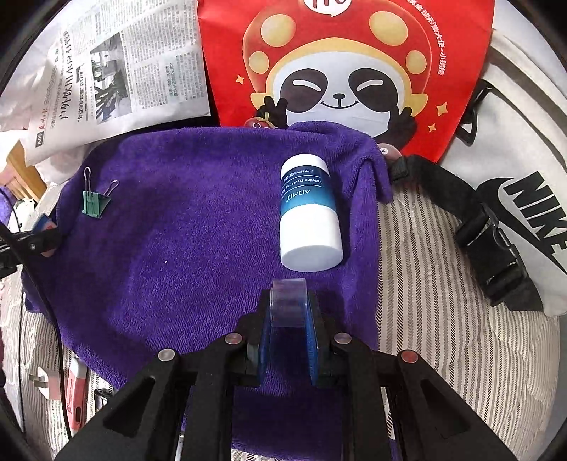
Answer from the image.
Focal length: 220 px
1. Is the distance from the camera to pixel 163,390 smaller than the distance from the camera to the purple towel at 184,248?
Yes.
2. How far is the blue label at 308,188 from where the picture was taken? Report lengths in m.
The depth is 0.129 m.
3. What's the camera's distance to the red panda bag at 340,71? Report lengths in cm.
Looks like 12.3 cm.
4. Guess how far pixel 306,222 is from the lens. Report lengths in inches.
Looks like 4.6 in.
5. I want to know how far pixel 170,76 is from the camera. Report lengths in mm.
Maybe 137 mm.
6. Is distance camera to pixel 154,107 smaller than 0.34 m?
Yes.
